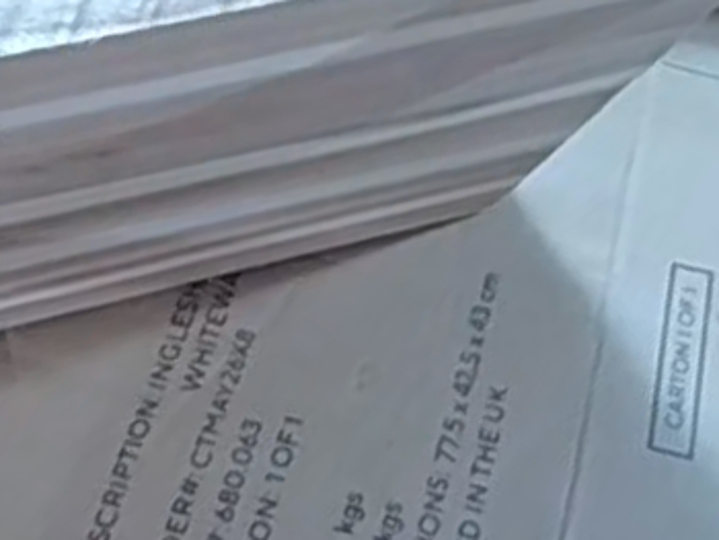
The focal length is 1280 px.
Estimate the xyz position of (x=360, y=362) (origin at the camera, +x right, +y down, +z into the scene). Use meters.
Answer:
(0.001, 0.046, 0.658)

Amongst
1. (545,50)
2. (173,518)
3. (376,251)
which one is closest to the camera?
(545,50)

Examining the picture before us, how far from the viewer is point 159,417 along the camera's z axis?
0.640 metres

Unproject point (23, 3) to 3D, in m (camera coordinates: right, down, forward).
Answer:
(-0.074, -0.059, 0.281)

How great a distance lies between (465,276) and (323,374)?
95 millimetres

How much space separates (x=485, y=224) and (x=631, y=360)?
10.9cm

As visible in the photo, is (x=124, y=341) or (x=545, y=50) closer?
(x=545, y=50)

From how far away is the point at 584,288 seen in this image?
67.9 cm

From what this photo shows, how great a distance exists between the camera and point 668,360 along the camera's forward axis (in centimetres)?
65.9

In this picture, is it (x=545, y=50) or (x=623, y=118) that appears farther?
(x=623, y=118)

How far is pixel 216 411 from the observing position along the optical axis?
643 millimetres

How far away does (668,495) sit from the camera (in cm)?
62.2

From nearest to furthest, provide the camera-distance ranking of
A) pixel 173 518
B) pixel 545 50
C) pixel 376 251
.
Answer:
pixel 545 50 < pixel 173 518 < pixel 376 251

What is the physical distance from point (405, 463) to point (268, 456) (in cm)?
6.6

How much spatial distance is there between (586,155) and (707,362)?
0.138 meters

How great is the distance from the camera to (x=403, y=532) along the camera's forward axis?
2.009ft

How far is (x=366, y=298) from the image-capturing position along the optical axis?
679 millimetres

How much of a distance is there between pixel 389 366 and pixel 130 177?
10.57 inches

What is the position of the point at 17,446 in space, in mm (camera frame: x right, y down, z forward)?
(-164, 84, 632)

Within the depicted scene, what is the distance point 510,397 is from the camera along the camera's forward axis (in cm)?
64.7

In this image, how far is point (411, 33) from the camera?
0.340 meters

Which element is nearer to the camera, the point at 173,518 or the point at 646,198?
the point at 173,518

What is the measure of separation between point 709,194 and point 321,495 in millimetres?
274
